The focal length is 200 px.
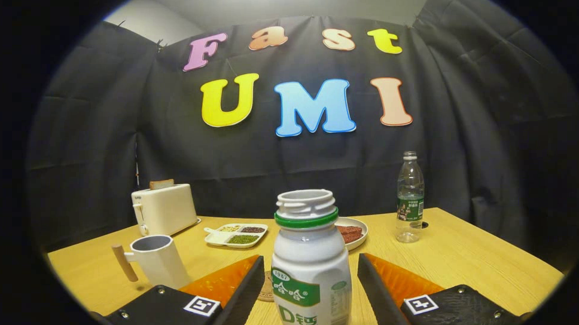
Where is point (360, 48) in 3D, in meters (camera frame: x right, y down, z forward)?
(0.335, -0.695, 0.801)

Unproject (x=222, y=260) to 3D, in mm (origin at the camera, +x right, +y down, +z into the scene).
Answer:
(-147, 226, 343)

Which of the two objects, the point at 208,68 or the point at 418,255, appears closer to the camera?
the point at 418,255

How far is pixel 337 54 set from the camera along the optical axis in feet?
2.67

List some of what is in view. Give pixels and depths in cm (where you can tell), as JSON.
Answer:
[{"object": "round plate", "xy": [352, 233], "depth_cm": 41.7}, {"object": "cream toaster", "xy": [163, 208], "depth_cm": 50.1}, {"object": "clear water bottle", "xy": [410, 198]}]

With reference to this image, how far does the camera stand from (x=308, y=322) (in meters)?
0.09

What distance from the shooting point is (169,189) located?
21.57 inches

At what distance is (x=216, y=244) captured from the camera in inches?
16.65

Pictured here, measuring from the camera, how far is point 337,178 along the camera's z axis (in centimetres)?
76.1

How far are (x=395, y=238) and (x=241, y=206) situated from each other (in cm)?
63.0

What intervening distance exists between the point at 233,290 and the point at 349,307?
82 mm

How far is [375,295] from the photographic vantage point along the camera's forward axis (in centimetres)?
8.3

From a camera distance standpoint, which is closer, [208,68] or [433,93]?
[433,93]

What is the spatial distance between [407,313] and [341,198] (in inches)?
28.55

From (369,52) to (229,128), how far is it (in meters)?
0.82

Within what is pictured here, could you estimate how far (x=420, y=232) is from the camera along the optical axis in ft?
1.12

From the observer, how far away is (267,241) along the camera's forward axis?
0.45m

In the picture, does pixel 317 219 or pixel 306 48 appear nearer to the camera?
pixel 317 219
